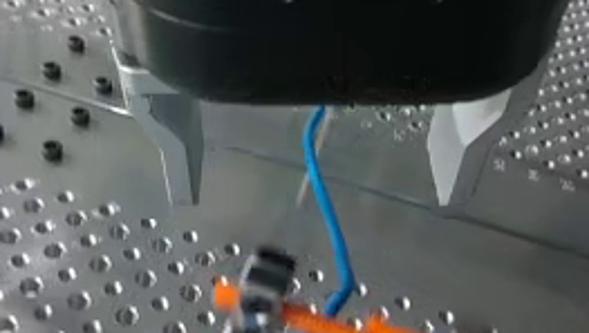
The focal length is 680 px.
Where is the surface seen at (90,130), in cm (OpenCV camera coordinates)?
(-10.5, -1.8, 34.6)

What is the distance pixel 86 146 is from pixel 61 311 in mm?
100

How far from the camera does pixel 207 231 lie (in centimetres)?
31.4

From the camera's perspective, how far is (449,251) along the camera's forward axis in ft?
1.120

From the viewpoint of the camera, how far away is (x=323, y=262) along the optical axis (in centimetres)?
31.7

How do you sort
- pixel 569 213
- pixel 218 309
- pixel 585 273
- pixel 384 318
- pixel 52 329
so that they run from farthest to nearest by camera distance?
pixel 569 213 → pixel 585 273 → pixel 384 318 → pixel 218 309 → pixel 52 329

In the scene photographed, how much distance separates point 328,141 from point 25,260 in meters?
0.176

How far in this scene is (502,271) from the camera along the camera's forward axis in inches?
13.33

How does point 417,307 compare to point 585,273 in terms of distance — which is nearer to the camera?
point 417,307

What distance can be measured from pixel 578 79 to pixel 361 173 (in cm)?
22.5

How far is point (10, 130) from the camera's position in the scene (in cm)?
33.3

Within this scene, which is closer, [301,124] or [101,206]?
[101,206]

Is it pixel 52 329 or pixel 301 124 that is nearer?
pixel 52 329

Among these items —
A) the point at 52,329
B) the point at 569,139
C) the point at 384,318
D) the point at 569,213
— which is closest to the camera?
the point at 52,329

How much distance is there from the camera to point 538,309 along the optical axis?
0.325 metres

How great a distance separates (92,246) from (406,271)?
0.473ft

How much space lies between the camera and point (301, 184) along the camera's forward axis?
353 mm

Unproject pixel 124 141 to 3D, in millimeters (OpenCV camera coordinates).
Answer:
(-88, -13, 346)

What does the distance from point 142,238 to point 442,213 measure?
6.18 inches

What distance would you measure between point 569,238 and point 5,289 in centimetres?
27.9

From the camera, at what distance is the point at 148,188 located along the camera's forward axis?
1.067 ft

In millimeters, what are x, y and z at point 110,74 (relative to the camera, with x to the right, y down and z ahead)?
(-105, -53, 385)

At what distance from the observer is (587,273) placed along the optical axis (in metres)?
0.351
